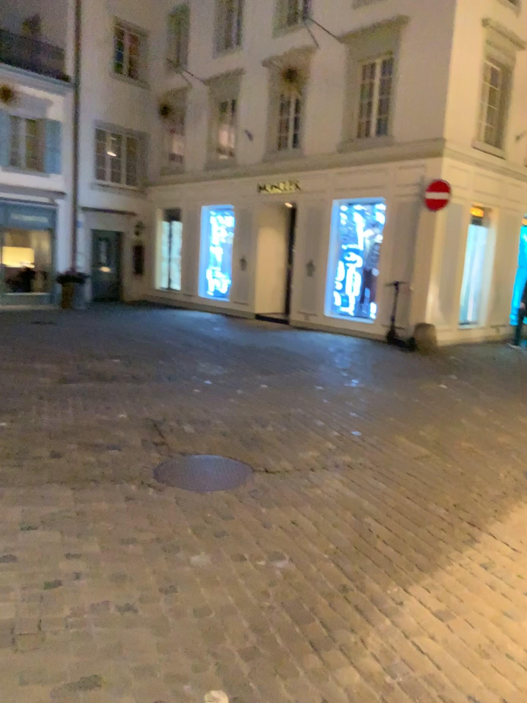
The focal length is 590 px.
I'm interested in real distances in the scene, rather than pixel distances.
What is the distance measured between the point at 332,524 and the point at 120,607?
1.41m

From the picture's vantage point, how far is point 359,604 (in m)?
2.65

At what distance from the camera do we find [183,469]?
434 centimetres

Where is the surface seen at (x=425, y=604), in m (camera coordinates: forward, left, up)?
(2.67, -0.74, -1.18)

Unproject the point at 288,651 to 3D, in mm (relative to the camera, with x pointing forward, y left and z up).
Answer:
(2297, -101, -1198)

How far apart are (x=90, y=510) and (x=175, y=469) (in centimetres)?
91

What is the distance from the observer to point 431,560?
3.09 meters

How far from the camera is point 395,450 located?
493cm

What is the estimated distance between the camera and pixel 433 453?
4.87 m

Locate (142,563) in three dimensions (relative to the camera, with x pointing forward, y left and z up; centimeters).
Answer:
(291, 59, -108)

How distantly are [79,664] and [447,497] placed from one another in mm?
2637

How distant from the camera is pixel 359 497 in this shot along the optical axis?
155 inches

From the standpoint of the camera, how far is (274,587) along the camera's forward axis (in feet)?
9.00

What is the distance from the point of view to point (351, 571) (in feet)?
9.64

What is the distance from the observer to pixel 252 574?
9.39 feet

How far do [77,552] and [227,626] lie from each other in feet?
3.24
